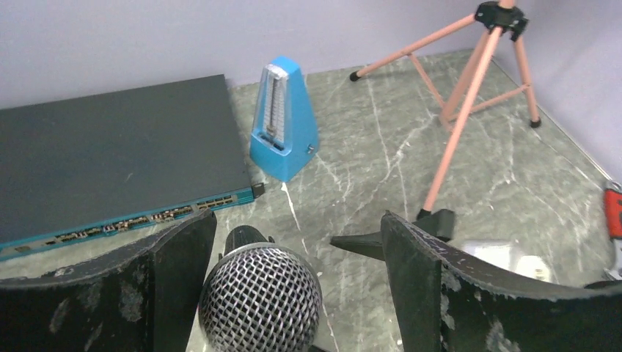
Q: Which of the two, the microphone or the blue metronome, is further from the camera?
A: blue metronome
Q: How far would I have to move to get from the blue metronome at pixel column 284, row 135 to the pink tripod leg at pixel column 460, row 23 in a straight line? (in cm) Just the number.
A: 32
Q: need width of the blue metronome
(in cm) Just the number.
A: 10
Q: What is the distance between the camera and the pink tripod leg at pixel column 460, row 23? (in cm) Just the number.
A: 49
